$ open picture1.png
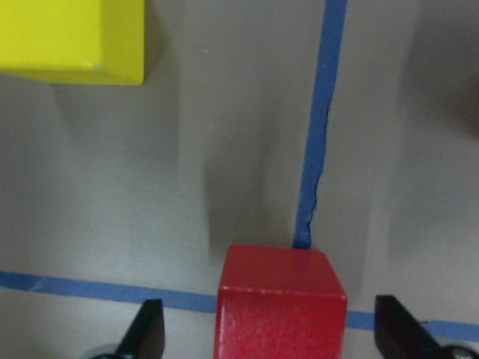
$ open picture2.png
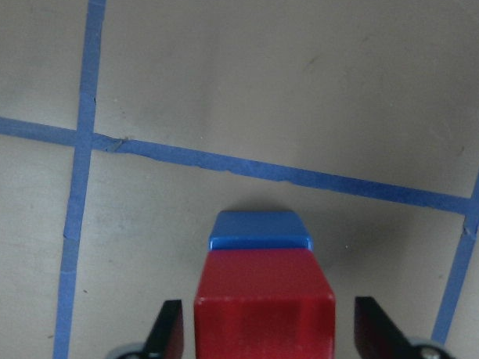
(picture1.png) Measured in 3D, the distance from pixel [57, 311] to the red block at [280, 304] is 13.1 cm.
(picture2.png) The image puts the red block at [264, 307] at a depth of 12.8 cm.
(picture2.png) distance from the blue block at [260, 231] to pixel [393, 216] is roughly 9.0 cm
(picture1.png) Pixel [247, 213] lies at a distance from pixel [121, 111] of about 8.0 cm.
